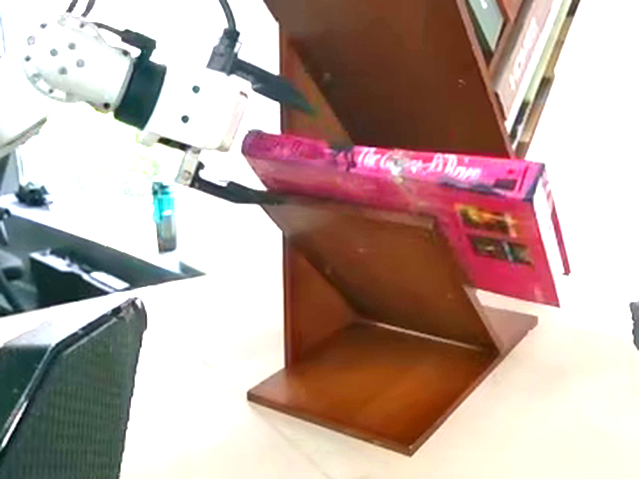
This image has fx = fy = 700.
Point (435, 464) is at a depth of 0.496 m.
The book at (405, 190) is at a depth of 0.456 m.
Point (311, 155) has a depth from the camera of 0.492 m.
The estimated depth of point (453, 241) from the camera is 0.483 m.
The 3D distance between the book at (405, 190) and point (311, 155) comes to 0.077 m.
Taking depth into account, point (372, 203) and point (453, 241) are 0.063 m apart.
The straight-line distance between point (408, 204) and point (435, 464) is 0.188 m.
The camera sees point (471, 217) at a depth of 0.445 m.
